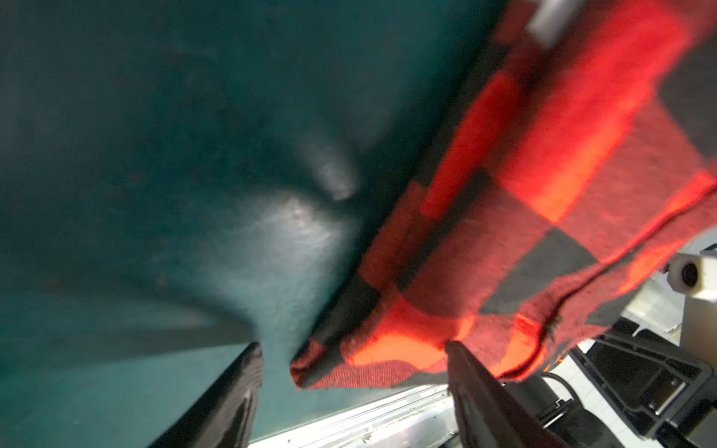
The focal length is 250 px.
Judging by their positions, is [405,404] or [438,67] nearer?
[438,67]

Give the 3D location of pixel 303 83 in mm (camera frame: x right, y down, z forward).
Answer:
(-11, -27, 53)

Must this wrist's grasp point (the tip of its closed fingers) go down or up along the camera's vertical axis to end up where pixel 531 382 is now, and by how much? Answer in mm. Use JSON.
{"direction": "down", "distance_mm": 192}

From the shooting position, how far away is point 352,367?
10.6 centimetres

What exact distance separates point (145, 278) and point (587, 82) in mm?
114

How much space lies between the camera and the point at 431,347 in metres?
0.097

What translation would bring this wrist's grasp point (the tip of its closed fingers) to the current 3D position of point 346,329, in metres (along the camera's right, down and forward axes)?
(-0.003, -0.008, 0.010)

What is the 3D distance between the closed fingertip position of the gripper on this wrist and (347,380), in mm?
27

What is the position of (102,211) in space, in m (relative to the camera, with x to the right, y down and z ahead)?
(-0.052, -0.001, 0.052)

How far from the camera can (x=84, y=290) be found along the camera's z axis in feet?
0.197

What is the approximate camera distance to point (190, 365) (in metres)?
0.092

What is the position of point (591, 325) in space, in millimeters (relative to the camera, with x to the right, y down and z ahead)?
(125, 53, 133)

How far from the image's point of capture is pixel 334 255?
0.291ft

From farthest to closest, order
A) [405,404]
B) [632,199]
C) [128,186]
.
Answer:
[405,404] → [632,199] → [128,186]

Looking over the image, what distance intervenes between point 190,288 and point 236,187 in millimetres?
34

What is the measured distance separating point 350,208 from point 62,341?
3.27 inches

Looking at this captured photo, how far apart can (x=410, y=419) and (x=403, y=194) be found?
364 mm

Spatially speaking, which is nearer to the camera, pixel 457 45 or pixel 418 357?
pixel 457 45

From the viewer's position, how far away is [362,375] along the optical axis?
11.1cm

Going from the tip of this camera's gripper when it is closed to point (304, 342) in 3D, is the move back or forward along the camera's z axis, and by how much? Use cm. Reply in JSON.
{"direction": "forward", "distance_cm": 2.2}

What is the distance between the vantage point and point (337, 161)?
67mm

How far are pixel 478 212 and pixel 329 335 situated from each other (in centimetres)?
7.6

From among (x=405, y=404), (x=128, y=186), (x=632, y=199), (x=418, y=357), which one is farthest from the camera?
(x=405, y=404)

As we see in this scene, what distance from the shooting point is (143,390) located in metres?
0.090

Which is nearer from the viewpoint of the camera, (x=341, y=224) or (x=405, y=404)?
(x=341, y=224)

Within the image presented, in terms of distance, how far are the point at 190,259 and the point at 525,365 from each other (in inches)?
6.25

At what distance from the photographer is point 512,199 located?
0.217ft
